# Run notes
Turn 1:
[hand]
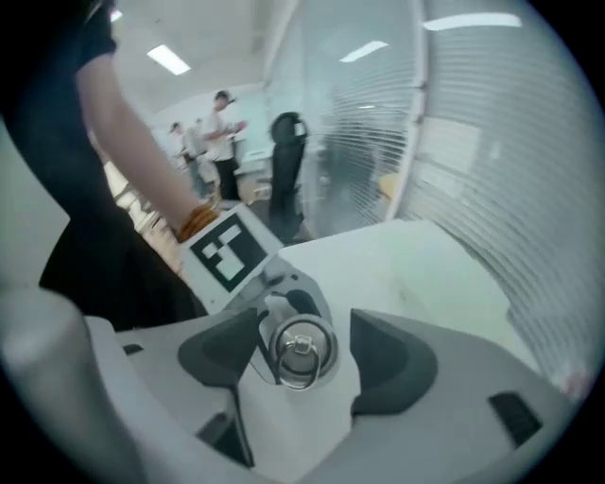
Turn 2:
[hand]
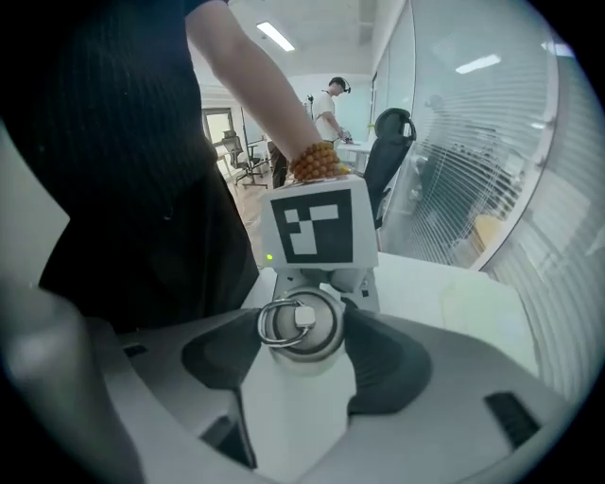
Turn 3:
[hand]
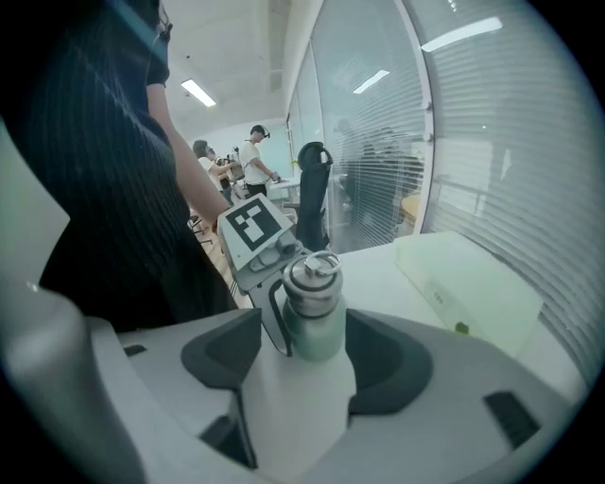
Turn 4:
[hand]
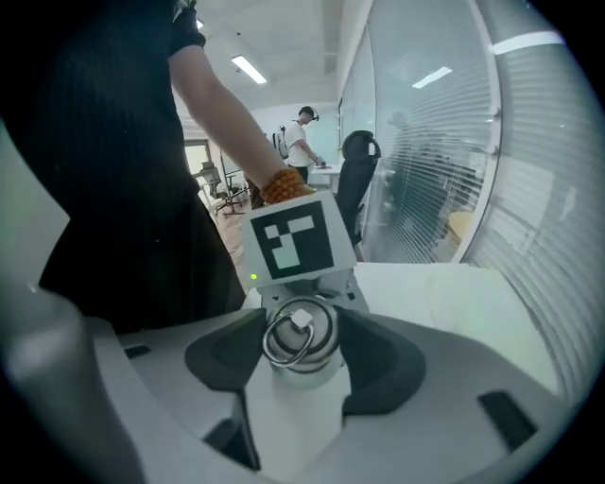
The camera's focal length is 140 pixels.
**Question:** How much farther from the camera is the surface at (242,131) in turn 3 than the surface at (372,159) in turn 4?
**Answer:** 232.7cm

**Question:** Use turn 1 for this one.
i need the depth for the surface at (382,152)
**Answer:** 44.9cm

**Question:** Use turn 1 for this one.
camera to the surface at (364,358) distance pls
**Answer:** 6.7cm

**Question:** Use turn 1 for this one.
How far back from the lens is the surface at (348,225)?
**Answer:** 85.7cm

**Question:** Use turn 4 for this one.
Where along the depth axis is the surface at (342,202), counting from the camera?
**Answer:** 77.9cm

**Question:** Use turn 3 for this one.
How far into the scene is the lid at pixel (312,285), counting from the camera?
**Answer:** 11.2cm

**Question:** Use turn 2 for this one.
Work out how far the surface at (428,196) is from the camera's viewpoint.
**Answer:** 63.3cm

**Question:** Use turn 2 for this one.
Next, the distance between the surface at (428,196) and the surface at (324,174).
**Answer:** 87.1cm

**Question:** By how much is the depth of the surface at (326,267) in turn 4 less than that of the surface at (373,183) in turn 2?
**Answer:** 56.4cm

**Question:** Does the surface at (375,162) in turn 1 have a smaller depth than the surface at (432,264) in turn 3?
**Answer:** Nope

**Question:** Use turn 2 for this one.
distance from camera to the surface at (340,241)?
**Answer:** 9.2cm

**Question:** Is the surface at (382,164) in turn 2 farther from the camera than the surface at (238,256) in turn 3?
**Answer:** Yep

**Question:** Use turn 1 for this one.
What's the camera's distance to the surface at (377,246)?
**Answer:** 27.6cm

